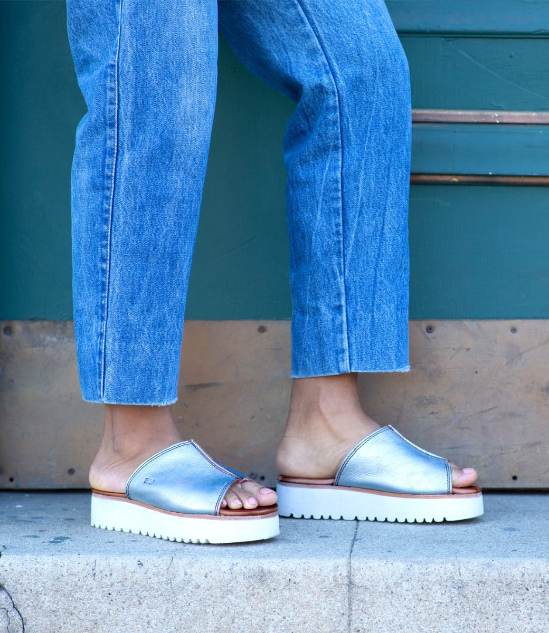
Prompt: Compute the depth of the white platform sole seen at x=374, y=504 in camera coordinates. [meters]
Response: 1.39 m.

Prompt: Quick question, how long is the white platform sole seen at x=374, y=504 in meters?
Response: 0.26 m.

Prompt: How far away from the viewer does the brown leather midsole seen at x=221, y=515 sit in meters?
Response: 1.26 m.

